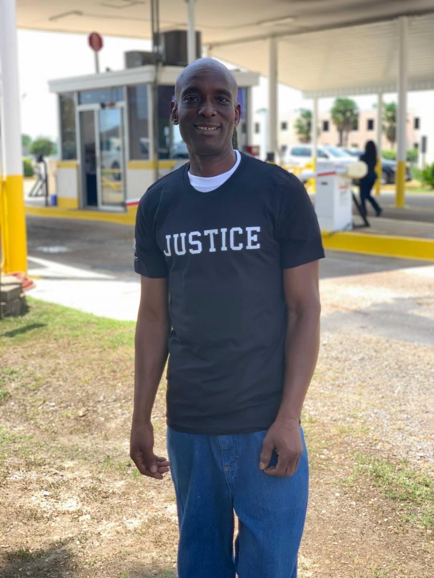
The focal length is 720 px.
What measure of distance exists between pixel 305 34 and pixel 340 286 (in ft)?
45.5

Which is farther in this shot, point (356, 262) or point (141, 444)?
point (356, 262)

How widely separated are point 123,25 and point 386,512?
18.4 metres

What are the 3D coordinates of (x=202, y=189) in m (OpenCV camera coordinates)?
(-0.04, -0.29, 2.06)

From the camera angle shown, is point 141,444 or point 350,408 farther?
point 350,408

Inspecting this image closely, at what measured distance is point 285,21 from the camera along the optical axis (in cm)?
1848

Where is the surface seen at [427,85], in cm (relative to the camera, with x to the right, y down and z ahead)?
(739, -714, 2530)

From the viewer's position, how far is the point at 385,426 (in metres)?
4.58

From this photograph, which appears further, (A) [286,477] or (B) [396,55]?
(B) [396,55]

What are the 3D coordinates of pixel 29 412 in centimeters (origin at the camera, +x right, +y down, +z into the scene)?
(-128, 85, 494)

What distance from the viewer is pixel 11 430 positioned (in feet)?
15.2

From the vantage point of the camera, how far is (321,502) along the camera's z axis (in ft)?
12.0

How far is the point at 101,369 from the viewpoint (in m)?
5.74

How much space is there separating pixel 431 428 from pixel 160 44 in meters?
13.7

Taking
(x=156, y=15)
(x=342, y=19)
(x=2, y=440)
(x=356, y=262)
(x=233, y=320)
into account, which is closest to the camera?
(x=233, y=320)

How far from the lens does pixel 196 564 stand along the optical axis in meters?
2.19

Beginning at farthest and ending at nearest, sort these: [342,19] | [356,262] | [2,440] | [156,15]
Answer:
1. [342,19]
2. [156,15]
3. [356,262]
4. [2,440]

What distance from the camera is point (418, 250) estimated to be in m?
11.4

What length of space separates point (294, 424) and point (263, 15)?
56.6 feet

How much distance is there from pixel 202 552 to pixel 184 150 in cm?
1535

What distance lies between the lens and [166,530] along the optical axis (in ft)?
11.3

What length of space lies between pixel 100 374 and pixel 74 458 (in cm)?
144

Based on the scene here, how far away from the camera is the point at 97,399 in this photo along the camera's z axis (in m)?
5.16
